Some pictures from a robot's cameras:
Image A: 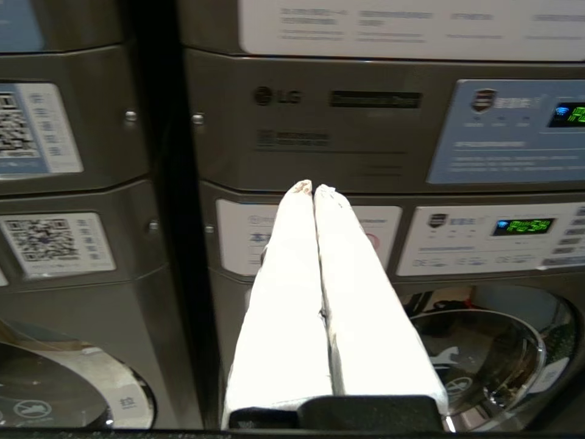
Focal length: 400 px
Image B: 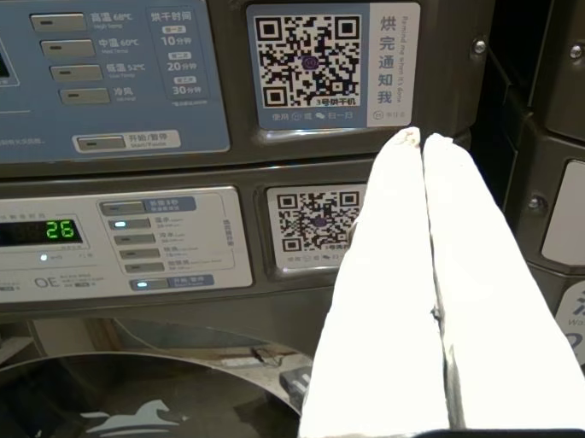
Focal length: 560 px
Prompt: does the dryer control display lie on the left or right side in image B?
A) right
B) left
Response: B

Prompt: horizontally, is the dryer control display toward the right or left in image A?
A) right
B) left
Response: A

